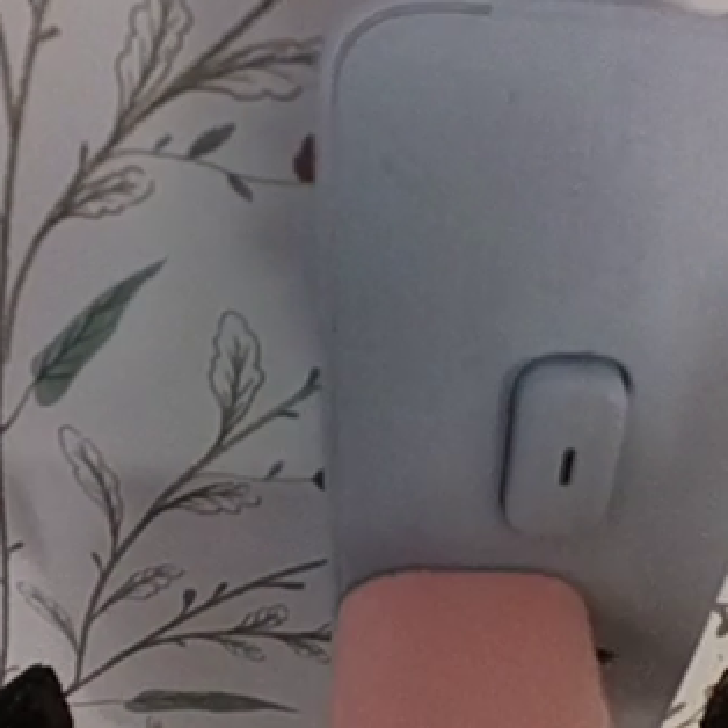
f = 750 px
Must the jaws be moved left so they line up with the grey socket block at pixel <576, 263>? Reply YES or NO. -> NO
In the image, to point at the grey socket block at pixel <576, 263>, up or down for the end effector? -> up
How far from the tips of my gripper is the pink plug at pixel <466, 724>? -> 4.4 centimetres
